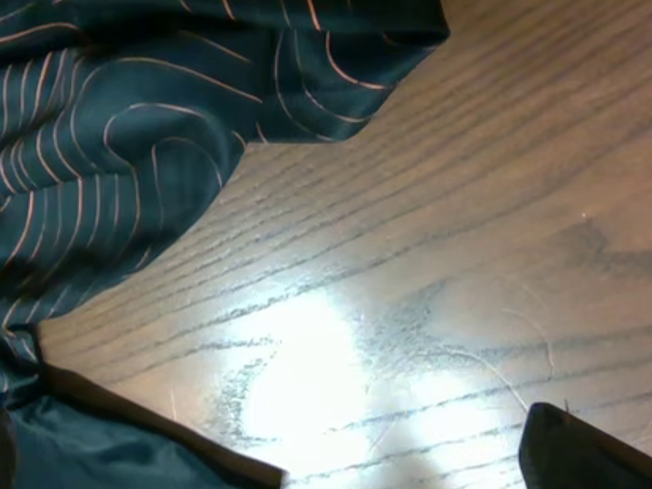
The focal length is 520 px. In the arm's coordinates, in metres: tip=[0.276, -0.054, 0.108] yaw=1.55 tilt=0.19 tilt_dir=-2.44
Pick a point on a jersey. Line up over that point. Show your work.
Jersey: at (2, 136)
Spot straight below the gripper: (303, 262)
Offset right in the picture ≈ -0.126 m
Offset up in the picture ≈ 0.049 m
Picture right, in the arm's axes = (cos(yaw), sin(yaw)) = (cos(1.55), sin(1.55)) = (0.021, 1.000)
Picture up, in the arm's axes = (-sin(yaw), cos(yaw)) = (-1.000, 0.021)
Move = offset right · picture right + offset up · picture up = -0.126 · (0.021, 1.000) + 0.049 · (-1.000, 0.021) = (-0.052, -0.125) m
Goal = tip + move = (0.276, -0.054) + (-0.052, -0.125) = (0.224, -0.179) m
Length of the move = √((-0.052)² + (-0.125)²) = 0.135 m
Lined up before the move (within 0.02 m)? 0.135 ≥ 0.02, so no
